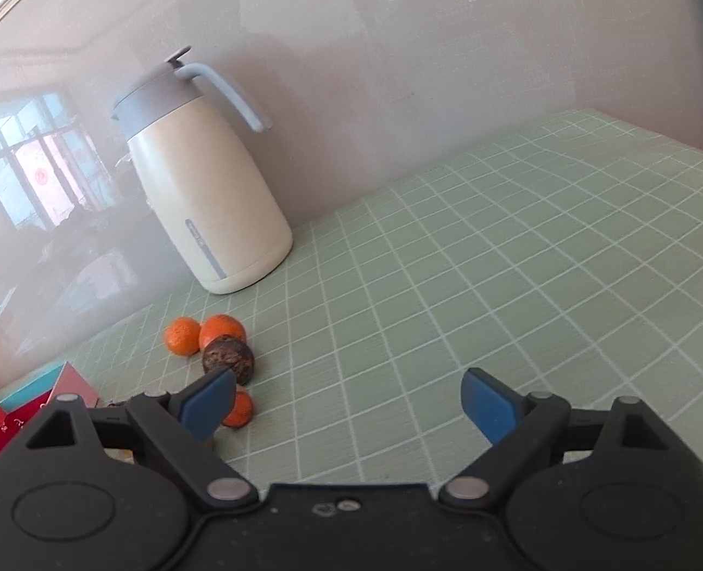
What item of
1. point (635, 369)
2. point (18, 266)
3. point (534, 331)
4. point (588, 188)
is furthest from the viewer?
point (18, 266)

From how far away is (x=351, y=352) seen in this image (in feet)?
0.96

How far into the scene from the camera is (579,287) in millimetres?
240

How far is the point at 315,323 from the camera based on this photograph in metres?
0.34

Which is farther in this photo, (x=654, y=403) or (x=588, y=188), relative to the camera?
(x=588, y=188)

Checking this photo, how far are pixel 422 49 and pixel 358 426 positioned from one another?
18.37 inches

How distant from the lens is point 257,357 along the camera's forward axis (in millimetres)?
334

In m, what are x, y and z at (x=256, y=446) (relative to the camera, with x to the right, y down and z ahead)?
(-0.064, 0.108, 0.251)

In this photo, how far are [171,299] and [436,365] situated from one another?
1.372ft

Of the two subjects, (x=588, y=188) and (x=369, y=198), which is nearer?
(x=588, y=188)

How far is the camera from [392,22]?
0.44m

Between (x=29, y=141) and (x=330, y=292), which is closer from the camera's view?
(x=330, y=292)

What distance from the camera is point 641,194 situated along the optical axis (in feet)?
0.92

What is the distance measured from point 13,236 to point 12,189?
0.08m

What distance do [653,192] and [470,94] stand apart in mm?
305

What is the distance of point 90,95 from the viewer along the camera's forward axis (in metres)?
0.43

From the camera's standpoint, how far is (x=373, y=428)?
227 millimetres

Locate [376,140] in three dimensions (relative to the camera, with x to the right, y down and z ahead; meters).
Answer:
(0.034, -0.193, 0.516)

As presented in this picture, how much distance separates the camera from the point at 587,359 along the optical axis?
196 mm

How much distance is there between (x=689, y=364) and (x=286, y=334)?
0.30m

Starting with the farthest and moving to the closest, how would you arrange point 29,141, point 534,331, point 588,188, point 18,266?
1. point 18,266
2. point 29,141
3. point 588,188
4. point 534,331

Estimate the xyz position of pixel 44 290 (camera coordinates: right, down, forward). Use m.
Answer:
(-0.525, 0.011, 0.545)

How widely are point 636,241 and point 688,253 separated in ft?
0.15
